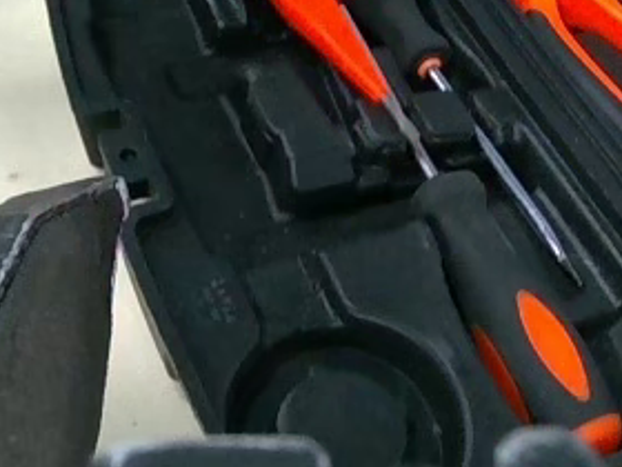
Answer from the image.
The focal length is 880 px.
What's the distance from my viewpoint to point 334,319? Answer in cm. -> Around 22.8 cm.
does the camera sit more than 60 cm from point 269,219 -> No.
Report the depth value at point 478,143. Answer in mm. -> Around 274 mm.
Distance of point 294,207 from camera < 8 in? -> No.
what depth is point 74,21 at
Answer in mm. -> Somewhere near 276 mm.
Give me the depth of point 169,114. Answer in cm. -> 27.1 cm from the camera.
